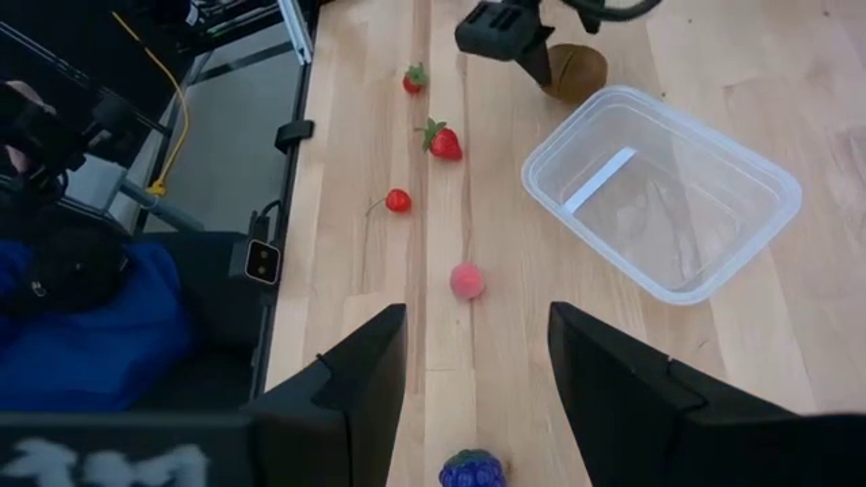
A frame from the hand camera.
Input: In the camera image, which way does the gripper travel when it goes straight from the red strawberry @ (440, 137) over to the brown round fruit @ (578, 62): right or left?
Output: Right
Input: If the camera were centred on the brown round fruit @ (578, 62) and should pan to centre the red strawberry @ (440, 137), which pan direction would be an error, left or right?
Output: Right
Input: If the robot must leave behind whichever item appears nearer the top of the photo, which of the red strawberry @ (440, 137) or the brown round fruit @ (578, 62) does it take?
Output: The red strawberry
Input: Sweeping a ruler's edge bottom-to-top across the picture, which object does it meet first, the red strawberry @ (440, 137) or the brown round fruit @ (578, 62)?
Output: The red strawberry
